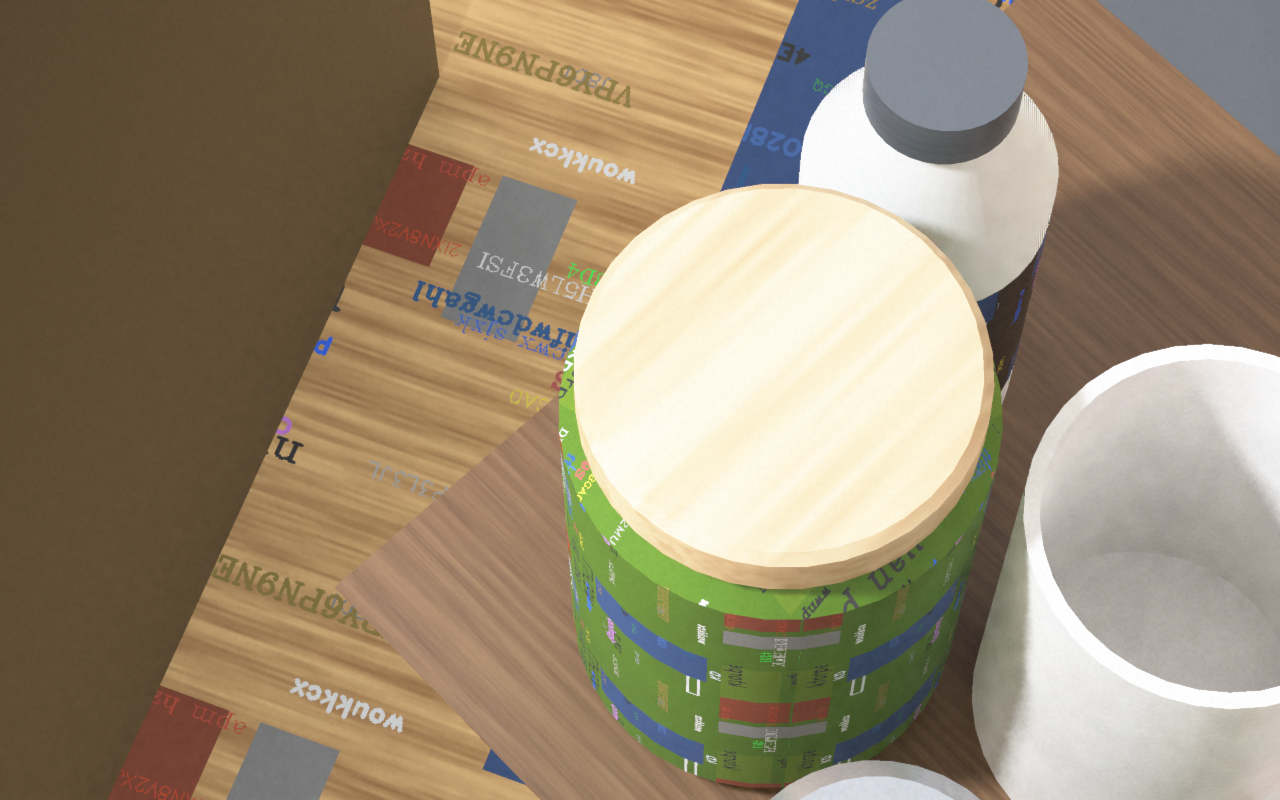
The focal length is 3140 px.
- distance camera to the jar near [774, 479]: 55 cm
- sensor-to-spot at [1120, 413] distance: 61 cm
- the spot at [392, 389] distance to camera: 160 cm
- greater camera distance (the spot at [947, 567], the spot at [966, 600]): the spot at [966, 600]
